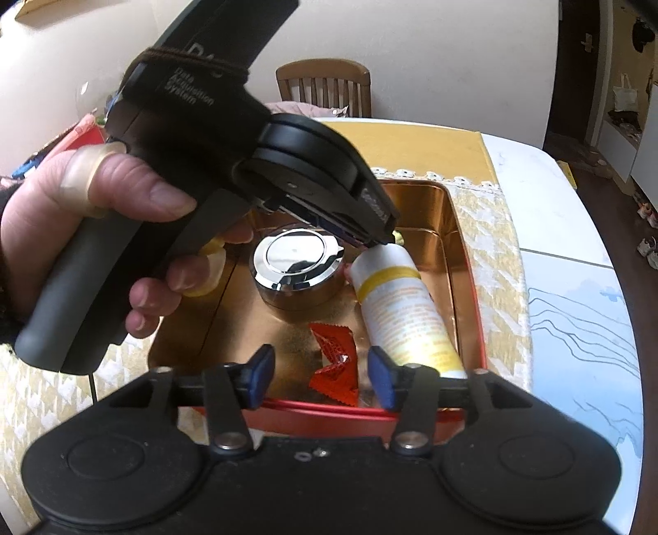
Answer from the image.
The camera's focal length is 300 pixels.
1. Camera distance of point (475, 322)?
From where the picture was taken, point (475, 322) is about 15.0 centimetres away.
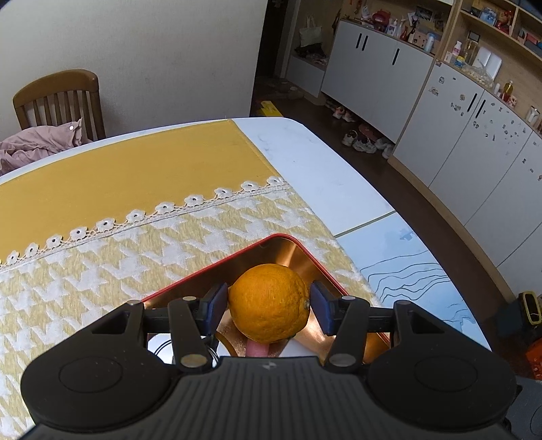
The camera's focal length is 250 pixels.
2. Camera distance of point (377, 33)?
From where the picture was taken, point (377, 33) is about 144.5 centimetres away.
